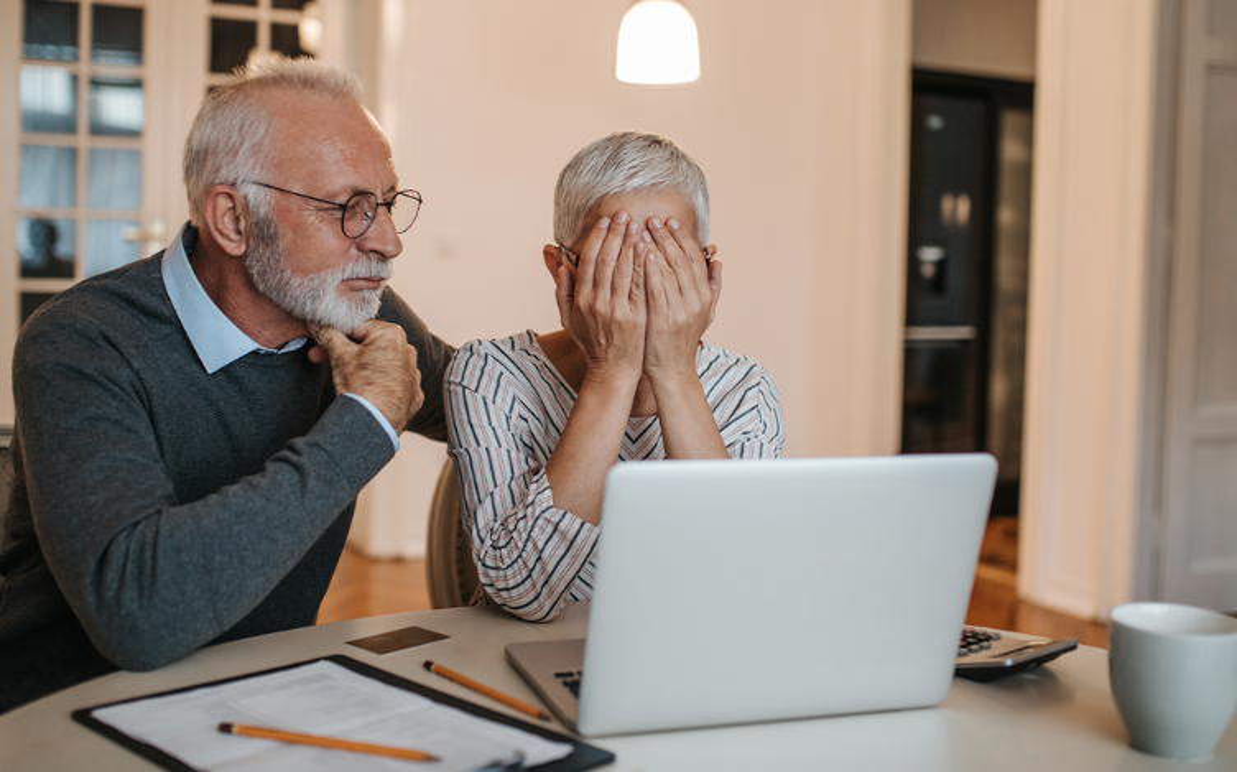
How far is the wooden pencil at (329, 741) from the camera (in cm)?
65.3
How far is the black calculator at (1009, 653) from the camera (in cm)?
88.6
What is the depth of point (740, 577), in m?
0.69
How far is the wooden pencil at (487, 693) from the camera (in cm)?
77.8
